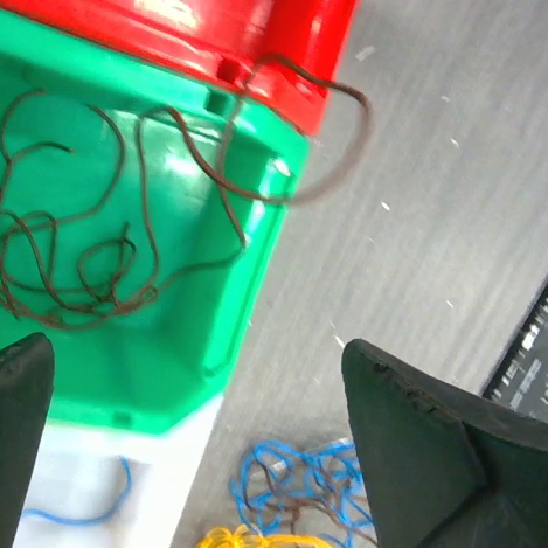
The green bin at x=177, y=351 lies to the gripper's left.
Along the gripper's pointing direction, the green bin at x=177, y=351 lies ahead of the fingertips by 4.4 centimetres.
